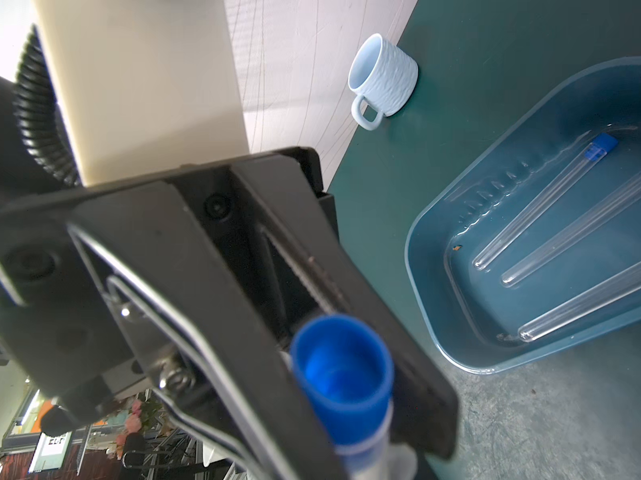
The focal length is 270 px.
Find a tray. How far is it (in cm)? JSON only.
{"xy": [432, 291], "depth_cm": 30.2}
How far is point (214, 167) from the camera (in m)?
0.076
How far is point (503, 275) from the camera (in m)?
0.284
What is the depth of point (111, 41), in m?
0.074
